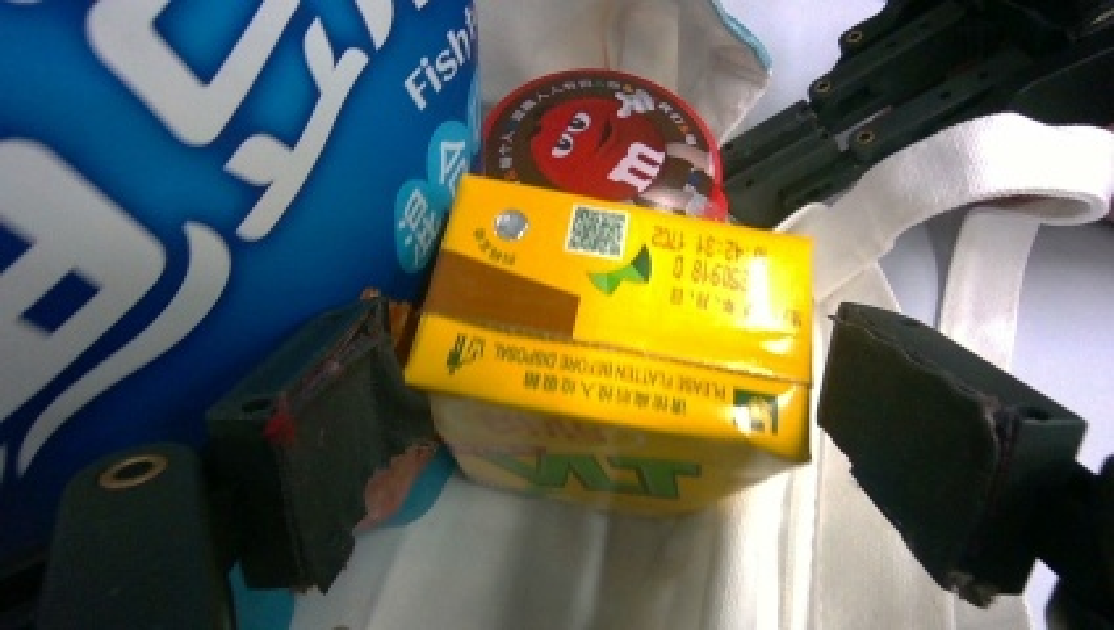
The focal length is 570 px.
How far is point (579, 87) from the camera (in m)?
0.156
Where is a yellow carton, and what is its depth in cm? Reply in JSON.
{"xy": [613, 353], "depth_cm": 8.9}
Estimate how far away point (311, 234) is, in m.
0.083
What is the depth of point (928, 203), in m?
0.148
